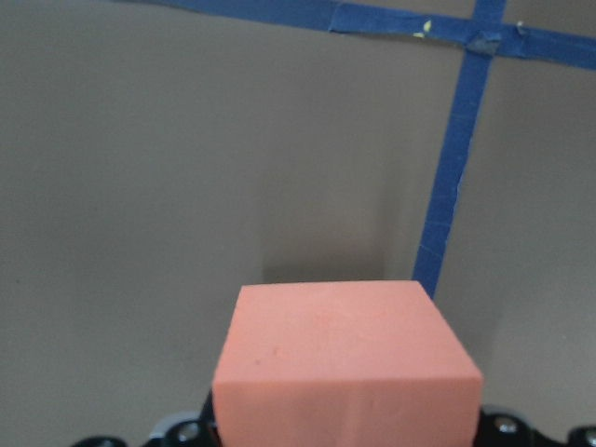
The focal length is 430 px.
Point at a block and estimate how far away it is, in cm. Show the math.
Pixel: (357, 363)
Endpoints: (218, 364), (473, 364)
Span in the image = 473 - 218 = 255 px
Physical span ≈ 6.1 cm
Depth = focal length · physical span / span in the image = 430 · 6.1 / 255 = 10.3 cm
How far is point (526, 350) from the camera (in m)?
0.17
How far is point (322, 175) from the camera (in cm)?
15.5
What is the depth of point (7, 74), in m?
0.15
